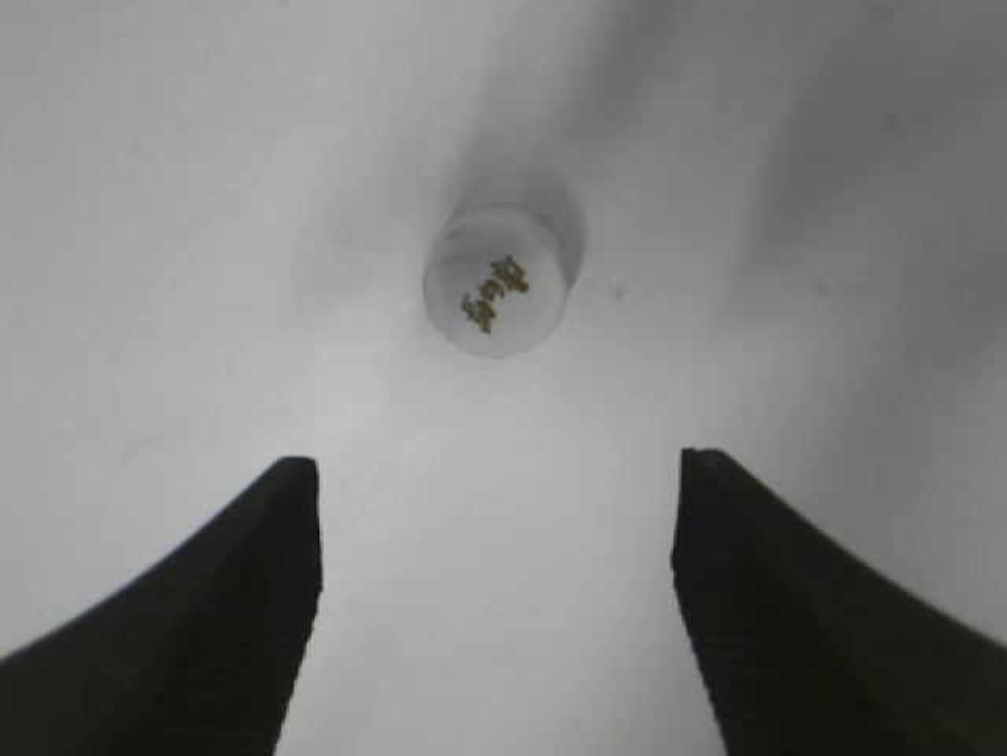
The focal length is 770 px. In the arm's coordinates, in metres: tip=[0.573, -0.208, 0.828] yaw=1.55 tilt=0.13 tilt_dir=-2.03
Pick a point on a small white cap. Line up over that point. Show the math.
Small white cap: at (494, 279)
Spot straight below the gripper: (519, 393)
Offset right in the image ≈ -0.004 m
Offset up in the image ≈ 0.028 m
Image right, in the arm's axes = (cos(yaw), sin(yaw)) = (cos(1.55), sin(1.55)) = (0.021, 1.000)
Image up, in the arm's axes = (-sin(yaw), cos(yaw)) = (-1.000, 0.021)
Move = offset right × image right + offset up × image up = -0.004 × (0.021, 1.000) + 0.028 × (-1.000, 0.021) = (-0.028, -0.003) m
Goal = tip + move = (0.573, -0.208) + (-0.028, -0.003) = (0.545, -0.211) m
Distance to move = √((-0.028)² + (-0.003)²) = 0.028 m
Lined up to begin with (within 0.02 m)? 0.028 ≥ 0.02, so no
